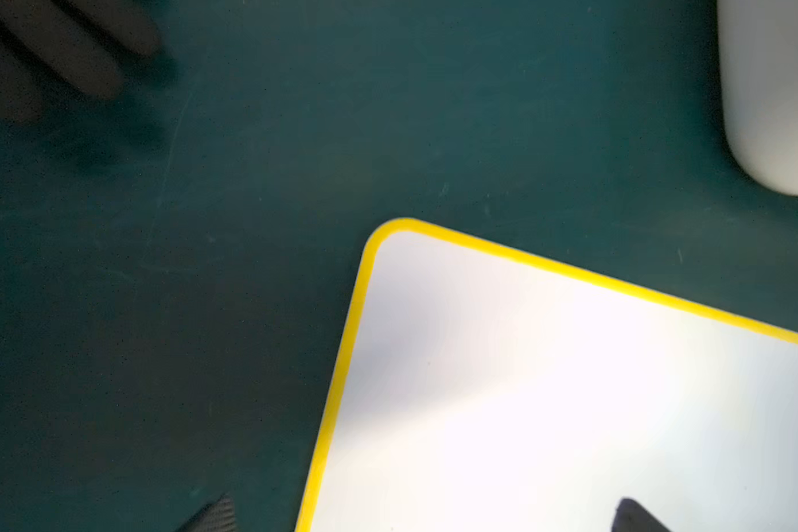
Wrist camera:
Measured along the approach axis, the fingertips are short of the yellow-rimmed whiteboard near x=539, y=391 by 0.08 m.
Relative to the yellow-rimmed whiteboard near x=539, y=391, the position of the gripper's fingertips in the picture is lower.
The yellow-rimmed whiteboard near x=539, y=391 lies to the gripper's right.
